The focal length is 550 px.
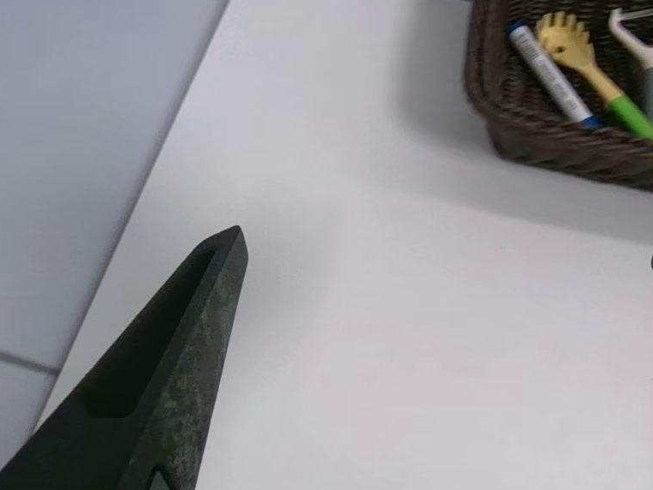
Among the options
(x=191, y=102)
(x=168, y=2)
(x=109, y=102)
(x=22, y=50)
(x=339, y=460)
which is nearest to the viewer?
(x=22, y=50)

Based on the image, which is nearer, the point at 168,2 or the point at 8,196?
the point at 8,196

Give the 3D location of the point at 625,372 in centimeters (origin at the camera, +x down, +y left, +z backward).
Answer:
(9.0, -21.1, -36.0)

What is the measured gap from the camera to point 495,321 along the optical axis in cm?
38.5

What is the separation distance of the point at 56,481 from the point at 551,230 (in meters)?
0.40

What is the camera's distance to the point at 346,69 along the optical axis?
0.49 meters

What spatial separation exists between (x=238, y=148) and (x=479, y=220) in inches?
7.98

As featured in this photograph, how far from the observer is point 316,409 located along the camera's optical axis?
37.5 cm

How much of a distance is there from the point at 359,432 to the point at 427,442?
0.152 ft

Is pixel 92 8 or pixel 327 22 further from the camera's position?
pixel 327 22

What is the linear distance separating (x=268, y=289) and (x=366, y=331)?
0.08m

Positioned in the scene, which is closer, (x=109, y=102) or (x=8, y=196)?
(x=8, y=196)

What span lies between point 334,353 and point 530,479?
156mm

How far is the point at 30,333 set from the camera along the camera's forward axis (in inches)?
14.62

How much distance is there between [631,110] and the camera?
39.9cm

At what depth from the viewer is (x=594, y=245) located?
0.40 meters

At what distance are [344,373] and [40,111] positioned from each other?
0.24 metres

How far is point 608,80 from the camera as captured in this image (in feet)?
1.36

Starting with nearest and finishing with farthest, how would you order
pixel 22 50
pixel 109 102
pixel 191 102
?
1. pixel 22 50
2. pixel 109 102
3. pixel 191 102

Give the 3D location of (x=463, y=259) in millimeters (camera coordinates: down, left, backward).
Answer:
(11, -104, -407)

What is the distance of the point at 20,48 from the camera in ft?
1.09

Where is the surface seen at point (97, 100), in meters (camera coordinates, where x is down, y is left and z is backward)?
(-0.094, 0.148, -0.391)

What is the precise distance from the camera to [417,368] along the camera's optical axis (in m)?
0.38
